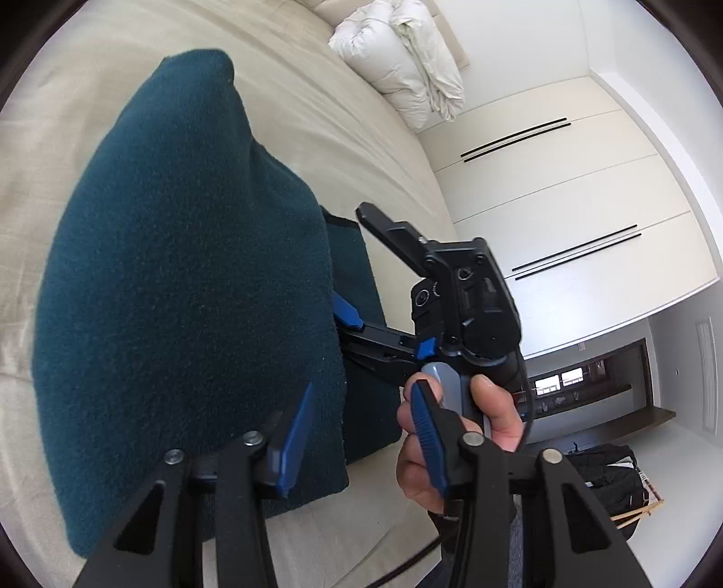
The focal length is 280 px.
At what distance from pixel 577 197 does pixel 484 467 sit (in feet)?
6.58

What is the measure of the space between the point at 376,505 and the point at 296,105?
48.6 cm

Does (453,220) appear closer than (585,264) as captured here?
No

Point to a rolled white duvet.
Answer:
[402, 64]

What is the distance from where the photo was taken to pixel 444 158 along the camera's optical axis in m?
1.84

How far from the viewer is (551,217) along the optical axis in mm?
1399

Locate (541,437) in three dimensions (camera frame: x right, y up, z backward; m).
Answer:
(2.049, -1.433, -2.457)

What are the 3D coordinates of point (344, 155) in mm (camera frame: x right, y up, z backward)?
(-28, 240, -377)

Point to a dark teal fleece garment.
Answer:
(190, 290)

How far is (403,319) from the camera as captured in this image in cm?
36.1

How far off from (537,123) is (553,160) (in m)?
0.38

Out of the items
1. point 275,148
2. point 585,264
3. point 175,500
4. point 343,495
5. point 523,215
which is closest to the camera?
point 175,500

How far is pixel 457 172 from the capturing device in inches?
70.22

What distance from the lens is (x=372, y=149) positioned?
50.7 cm

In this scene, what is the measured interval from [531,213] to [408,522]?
184.4 centimetres

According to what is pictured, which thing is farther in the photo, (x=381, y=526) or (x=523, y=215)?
(x=523, y=215)

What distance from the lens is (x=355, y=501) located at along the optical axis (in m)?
0.18

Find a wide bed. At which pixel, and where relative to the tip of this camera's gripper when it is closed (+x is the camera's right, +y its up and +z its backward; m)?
(371, 136), offset (0.020, 0.434, -0.409)

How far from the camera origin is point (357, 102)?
57.2 cm

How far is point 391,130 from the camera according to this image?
75.8 centimetres
